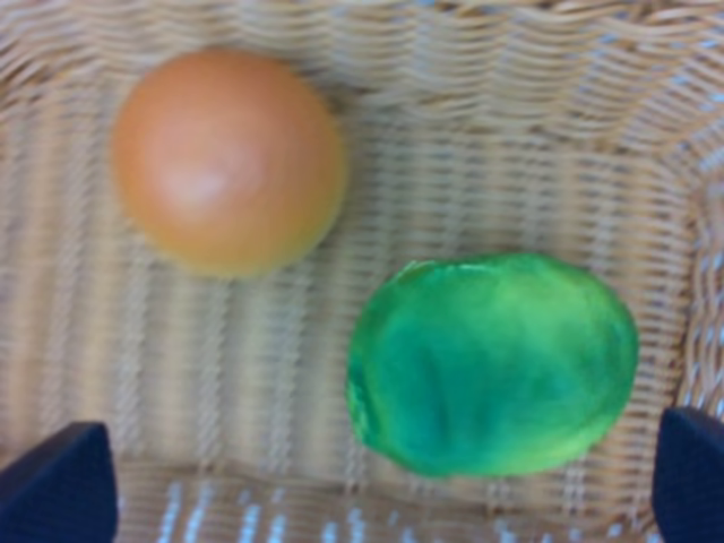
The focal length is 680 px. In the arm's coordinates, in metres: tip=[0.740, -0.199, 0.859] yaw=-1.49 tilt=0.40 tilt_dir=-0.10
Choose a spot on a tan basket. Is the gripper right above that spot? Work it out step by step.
Tan basket: pixel (554, 127)
Where the gripper would land: (351, 371)
Error right in the image ~ 0.067 m
Error up in the image ~ 0.079 m
Image right, in the arm's axes = (cos(yaw), sin(yaw)) = (cos(-1.49), sin(-1.49)) = (0.081, -0.997)
Image up, in the arm's axes = (-sin(yaw), cos(yaw)) = (0.997, 0.081)
Move = error right * image right + error up * image up = 0.067 * (0.081, -0.997) + 0.079 * (0.997, 0.081) = (0.084, -0.060) m
New position = tip + move = (0.740, -0.199) + (0.084, -0.060) = (0.824, -0.259) m
Distance to move = sqrt(0.084**2 + (-0.060)**2) = 0.103 m
Lined up (within 0.02 m)? 0.103 >= 0.02, so no
